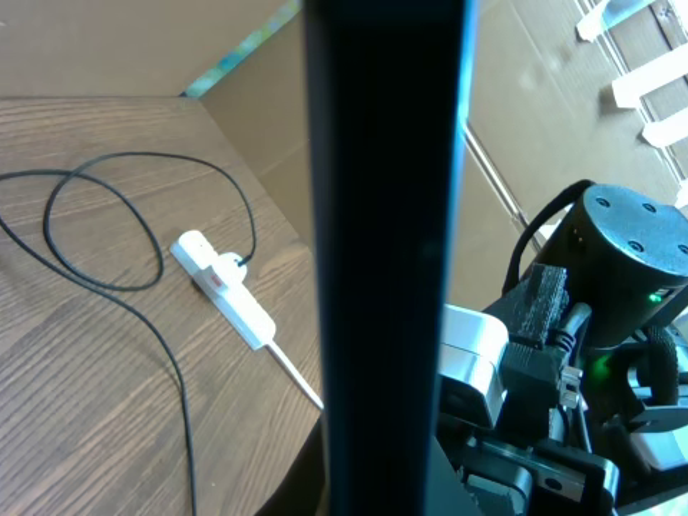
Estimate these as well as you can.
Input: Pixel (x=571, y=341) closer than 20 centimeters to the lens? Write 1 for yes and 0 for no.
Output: 1
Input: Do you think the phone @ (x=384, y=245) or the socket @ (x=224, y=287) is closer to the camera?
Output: The phone
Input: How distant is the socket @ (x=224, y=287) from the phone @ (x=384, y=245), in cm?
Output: 66 centimeters
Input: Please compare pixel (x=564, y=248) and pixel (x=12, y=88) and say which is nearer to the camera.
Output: Pixel (x=564, y=248)
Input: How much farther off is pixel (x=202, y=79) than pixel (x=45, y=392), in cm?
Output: 51 centimeters
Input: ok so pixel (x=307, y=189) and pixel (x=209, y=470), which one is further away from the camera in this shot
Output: Pixel (x=307, y=189)
